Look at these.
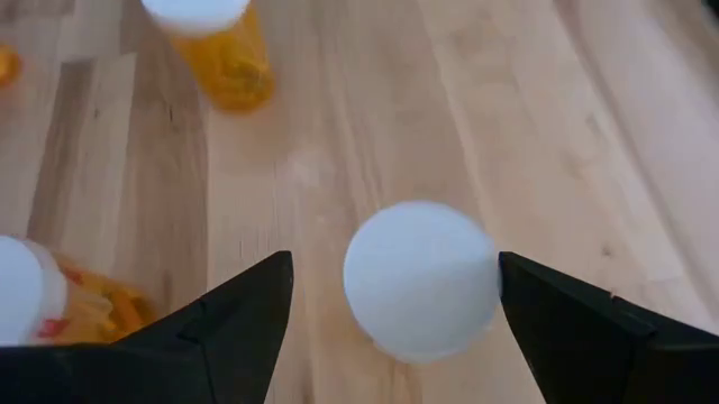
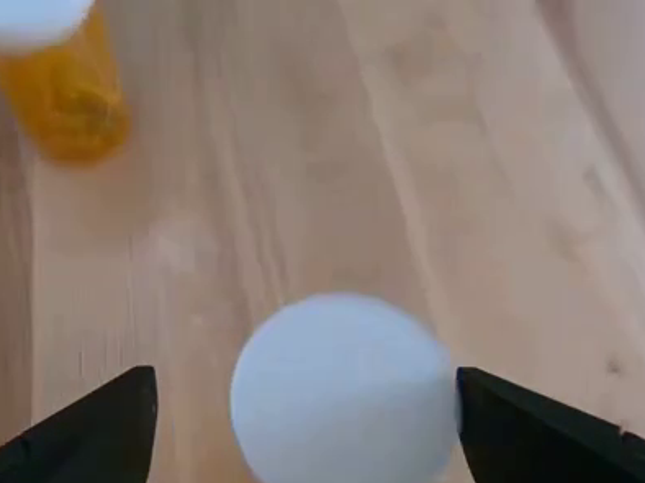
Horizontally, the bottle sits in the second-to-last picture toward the left.
